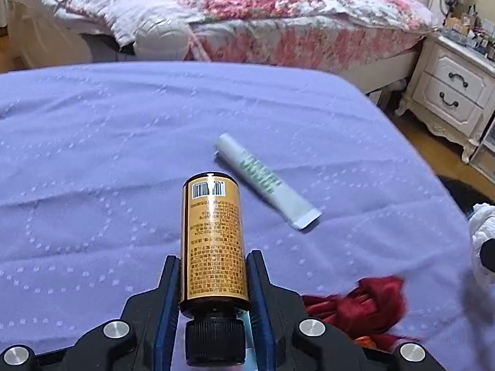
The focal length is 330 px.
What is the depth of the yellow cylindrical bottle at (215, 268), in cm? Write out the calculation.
Physical span ≈ 2.1 cm
Endpoints: (181, 268), (244, 268)
Span in the image = 244 - 181 = 63 px
Distance = focal length × physical span / span in the image = 330 × 2.1 / 63 = 11.0 cm
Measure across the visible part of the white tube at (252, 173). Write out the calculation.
Physical span ≈ 9.3 cm
Endpoints: (215, 141), (311, 223)
Span in the image = √((311 - 215)² + (223 - 141)²) = 126 px
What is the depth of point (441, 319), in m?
0.17
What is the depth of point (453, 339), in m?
0.15
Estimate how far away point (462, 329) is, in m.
0.16
